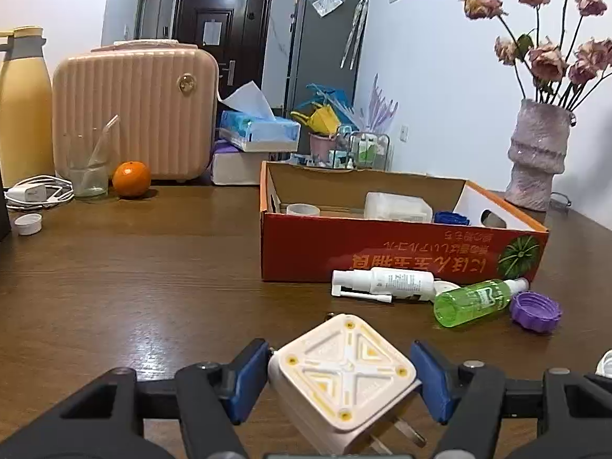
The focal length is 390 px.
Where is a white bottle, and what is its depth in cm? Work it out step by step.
Location: (383, 283)
Endpoints: (332, 281), (434, 288)
Size in pixels = sqrt((434 - 332)^2 + (288 - 281)^2) = 102 px
Physical size: about 9.7 cm
Distance = focal length * physical size / size in pixels = 390 * 9.7 / 102 = 37.1 cm
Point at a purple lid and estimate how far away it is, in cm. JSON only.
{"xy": [534, 312], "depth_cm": 34.8}
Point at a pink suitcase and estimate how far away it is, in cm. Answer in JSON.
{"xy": [161, 86], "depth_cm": 55.4}
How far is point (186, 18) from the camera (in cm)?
388.9
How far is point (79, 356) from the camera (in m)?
0.236
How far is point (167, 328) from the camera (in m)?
0.288
